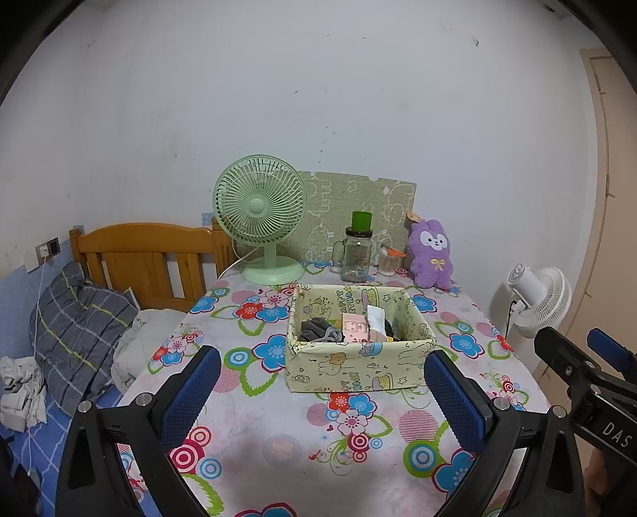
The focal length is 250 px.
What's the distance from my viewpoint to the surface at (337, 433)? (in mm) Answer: 259 mm
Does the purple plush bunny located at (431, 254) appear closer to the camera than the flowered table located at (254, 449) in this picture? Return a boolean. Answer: false
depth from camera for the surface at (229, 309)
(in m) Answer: 0.499 m
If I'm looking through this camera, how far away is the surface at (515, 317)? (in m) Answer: 0.681 m
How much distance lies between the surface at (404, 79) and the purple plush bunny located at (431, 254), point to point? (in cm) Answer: 55.1 cm
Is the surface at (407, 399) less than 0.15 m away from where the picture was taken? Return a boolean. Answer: false
